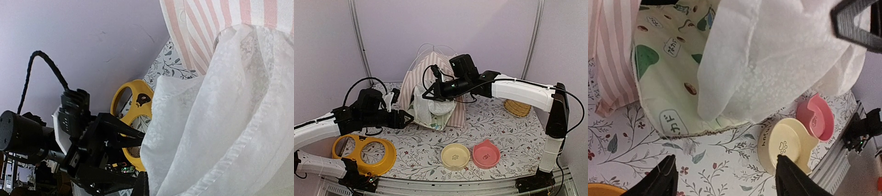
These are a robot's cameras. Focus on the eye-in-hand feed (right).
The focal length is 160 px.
Q: Report the distance the pet tent @ (616, 40) lies ahead of the fingertips along the gripper's heading. [cm]
A: 7.6 centimeters
Q: How far must you still advance to be level with the cream bowl @ (785, 146) (cm)?
A: 17.1 centimeters
Q: How much do the fingers need to go left or right to get in line with the pet tent @ (616, 40) (cm)?
A: 10.8 centimeters to the left
